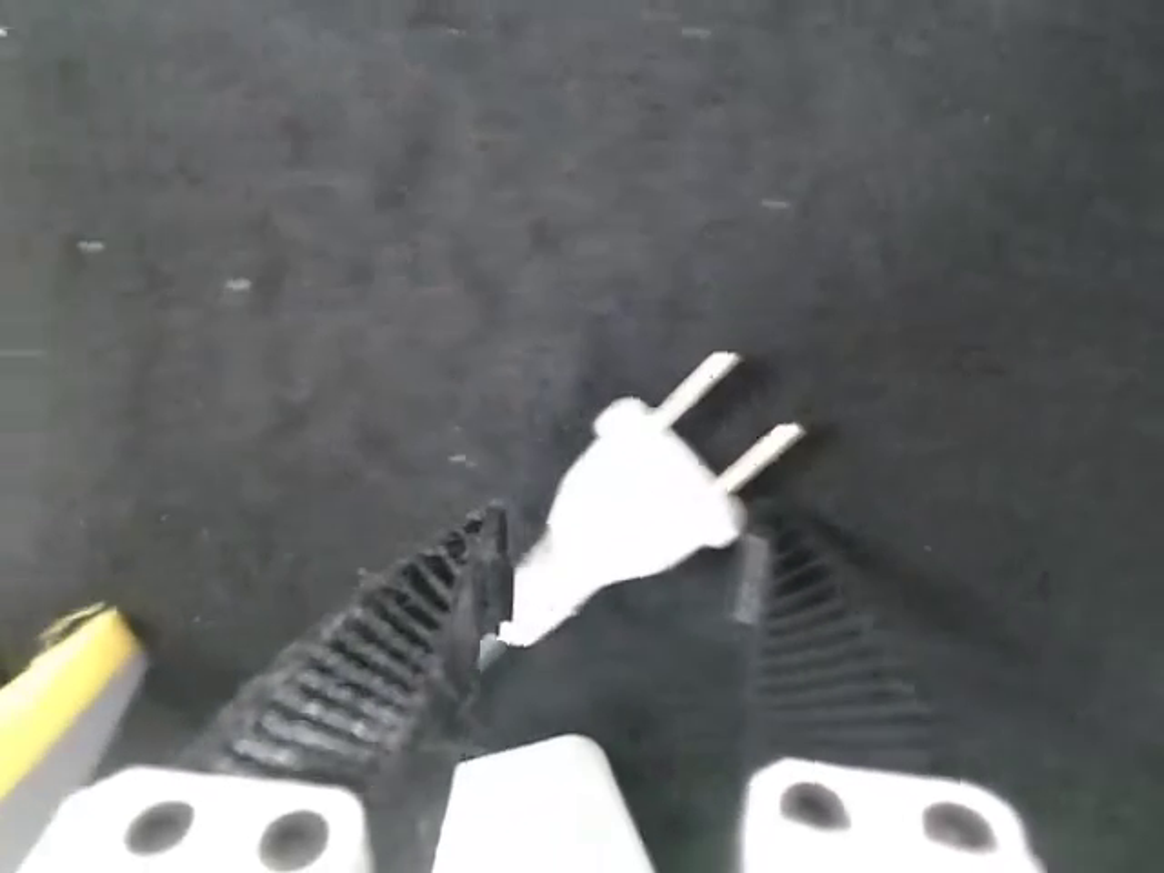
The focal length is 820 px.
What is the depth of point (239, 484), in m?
0.14
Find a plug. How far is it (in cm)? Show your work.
Position in the image: (639, 502)
Endpoints: (593, 422), (666, 568)
Size in the image = √((666 - 593)² + (568 - 422)²) = 163 px
True size ≈ 2.4 cm
Depth = focal length × true size / size in the image = 820 × 2.4 / 163 = 12.1 cm
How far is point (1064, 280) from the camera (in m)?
0.10
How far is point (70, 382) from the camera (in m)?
0.14
